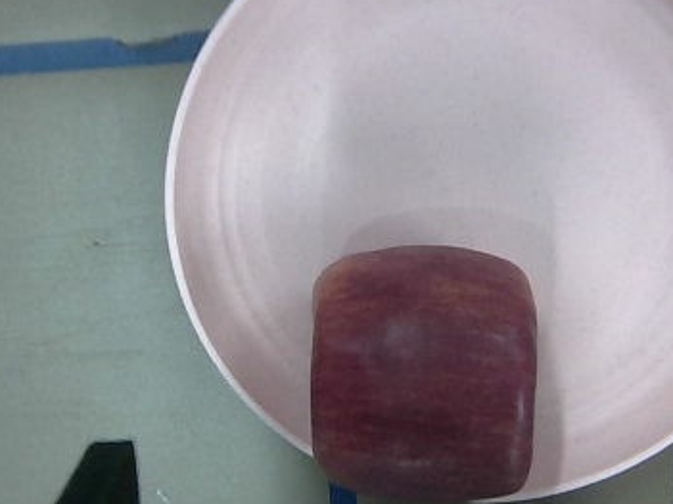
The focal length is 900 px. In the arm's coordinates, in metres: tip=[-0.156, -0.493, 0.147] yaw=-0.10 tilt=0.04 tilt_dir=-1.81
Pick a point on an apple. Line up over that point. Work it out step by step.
Apple: pixel (422, 382)
Going straight down, the gripper lands at: (393, 317)
Gap right in the image ~ 0.008 m
Gap up in the image ~ -0.015 m
Image right, in the arm's axes = (cos(yaw), sin(yaw)) = (cos(-0.10), sin(-0.10)) = (0.995, -0.100)
Image up, in the arm's axes = (-sin(yaw), cos(yaw)) = (0.100, 0.995)
Move = gap right * image right + gap up * image up = 0.008 * (0.995, -0.100) + (-0.015) * (0.100, 0.995) = (0.006, -0.016) m
Target = tip + move = (-0.156, -0.493) + (0.006, -0.016) = (-0.150, -0.509) m
Length of the move = sqrt(0.006**2 + (-0.016)**2) = 0.017 m
Already lined up (within 0.02 m)? 0.017 < 0.02, so yes
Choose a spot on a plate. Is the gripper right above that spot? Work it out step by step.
Plate: pixel (514, 66)
Going straight down, the gripper lands at: (393, 317)
Gap right in the image ~ 0.040 m
Gap up in the image ~ 0.061 m
Image right, in the arm's axes = (cos(yaw), sin(yaw)) = (cos(-0.10), sin(-0.10)) = (0.995, -0.100)
Image up, in the arm's axes = (-sin(yaw), cos(yaw)) = (0.100, 0.995)
Move = gap right * image right + gap up * image up = 0.040 * (0.995, -0.100) + 0.061 * (0.100, 0.995) = (0.046, 0.057) m
Target = tip + move = (-0.156, -0.493) + (0.046, 0.057) = (-0.110, -0.436) m
Length of the move = sqrt(0.046**2 + 0.057**2) = 0.073 m
Lined up (within 0.02 m)? 0.073 >= 0.02, so no
